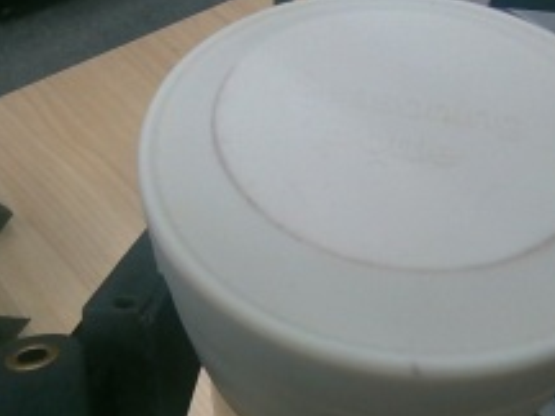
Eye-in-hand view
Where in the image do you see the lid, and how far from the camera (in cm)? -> <407, 160>, 5.5cm
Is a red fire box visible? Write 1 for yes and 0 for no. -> 0
